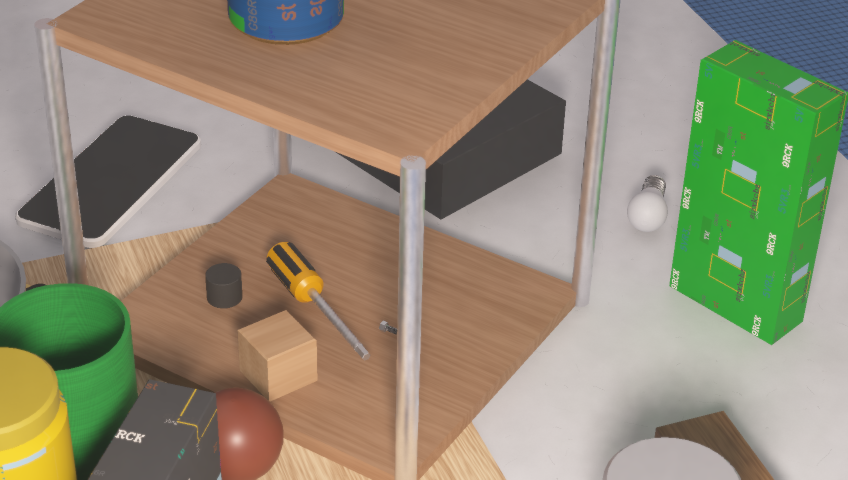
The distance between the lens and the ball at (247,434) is 0.995 m.
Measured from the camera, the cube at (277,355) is 1.052 m away.
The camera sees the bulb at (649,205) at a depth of 1.224 m.
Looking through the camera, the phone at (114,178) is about 1.266 m away.
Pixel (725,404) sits 1.098 m from the camera.
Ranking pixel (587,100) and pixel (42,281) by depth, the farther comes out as pixel (587,100).
